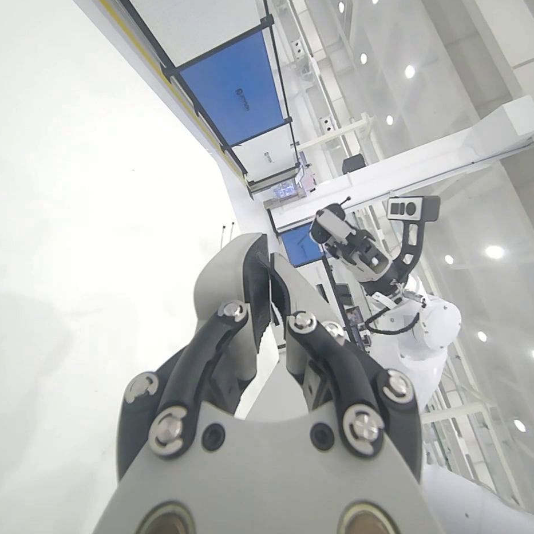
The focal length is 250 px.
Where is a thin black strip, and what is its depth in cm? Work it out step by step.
Pixel: (265, 21)
Opposite edges: (174, 73), (272, 18)
Size in the image = √((272 − 174)² + (73 − 18)²) = 112 px
Real size ≈ 76.5 cm
Depth = focal length × real size / size in the image = 250 × 76.5 / 112 = 170.8 cm
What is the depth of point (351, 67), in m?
4.639
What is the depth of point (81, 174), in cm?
23.8
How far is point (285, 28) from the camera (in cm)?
436.7
